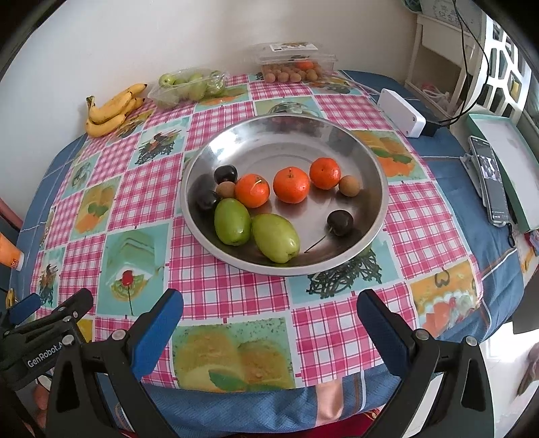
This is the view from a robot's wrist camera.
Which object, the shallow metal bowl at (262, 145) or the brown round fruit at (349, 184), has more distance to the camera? the shallow metal bowl
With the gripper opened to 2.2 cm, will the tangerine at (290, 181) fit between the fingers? nope
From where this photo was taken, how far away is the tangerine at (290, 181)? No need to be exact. about 20 cm
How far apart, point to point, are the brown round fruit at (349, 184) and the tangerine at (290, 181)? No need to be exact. about 7 cm
